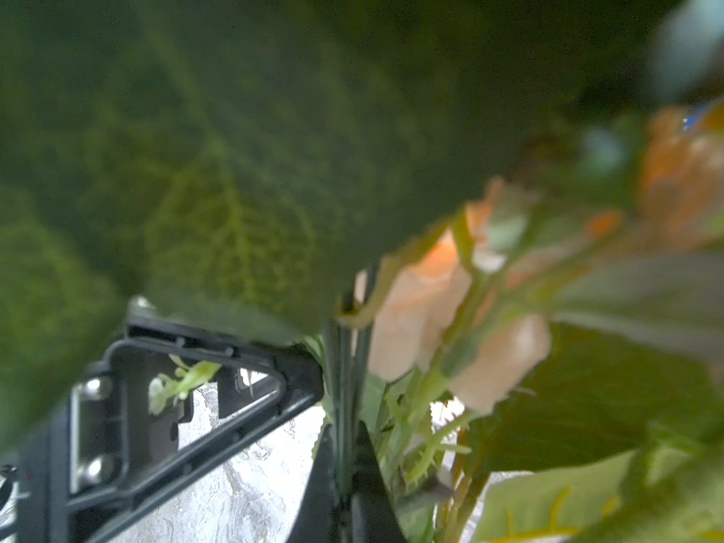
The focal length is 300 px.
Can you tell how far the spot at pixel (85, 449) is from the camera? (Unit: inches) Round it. 3 inches
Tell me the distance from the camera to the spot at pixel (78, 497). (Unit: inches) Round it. 3 inches
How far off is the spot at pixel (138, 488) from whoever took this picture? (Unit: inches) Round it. 3 inches
